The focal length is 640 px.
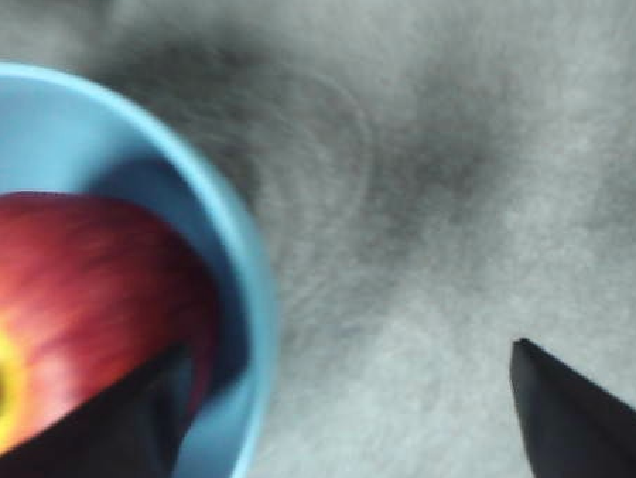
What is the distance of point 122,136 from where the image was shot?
17.4cm

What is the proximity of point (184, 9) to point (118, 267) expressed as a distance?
0.287ft

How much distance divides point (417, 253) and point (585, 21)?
7.4cm

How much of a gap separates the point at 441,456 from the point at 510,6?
12.1 centimetres

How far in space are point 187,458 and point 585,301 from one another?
4.38 inches

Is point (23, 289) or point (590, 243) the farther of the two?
point (590, 243)

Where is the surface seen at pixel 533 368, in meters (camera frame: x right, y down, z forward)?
(0.036, 0.022, 0.107)

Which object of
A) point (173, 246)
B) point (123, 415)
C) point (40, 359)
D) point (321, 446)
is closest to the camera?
point (123, 415)

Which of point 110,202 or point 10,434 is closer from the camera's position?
point 10,434

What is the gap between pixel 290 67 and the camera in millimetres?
177

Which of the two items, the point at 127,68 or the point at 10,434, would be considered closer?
the point at 10,434

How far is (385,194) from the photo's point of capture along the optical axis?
17.3 centimetres

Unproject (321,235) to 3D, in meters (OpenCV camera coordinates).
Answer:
(0.001, -0.001, 0.179)

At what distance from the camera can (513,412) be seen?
169 millimetres

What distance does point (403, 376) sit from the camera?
17.6 centimetres

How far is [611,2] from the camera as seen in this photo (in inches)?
6.13

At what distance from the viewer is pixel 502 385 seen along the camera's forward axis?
169 mm

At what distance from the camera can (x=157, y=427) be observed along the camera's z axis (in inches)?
4.24

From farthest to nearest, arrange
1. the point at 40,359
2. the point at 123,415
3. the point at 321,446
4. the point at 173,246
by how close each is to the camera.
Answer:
the point at 321,446
the point at 173,246
the point at 40,359
the point at 123,415

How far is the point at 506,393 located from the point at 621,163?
0.219 ft

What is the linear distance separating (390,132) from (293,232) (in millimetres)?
39

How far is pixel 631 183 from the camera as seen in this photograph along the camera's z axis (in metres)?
0.158

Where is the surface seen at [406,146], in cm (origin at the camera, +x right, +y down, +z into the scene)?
(2.4, -2.5, 17.1)
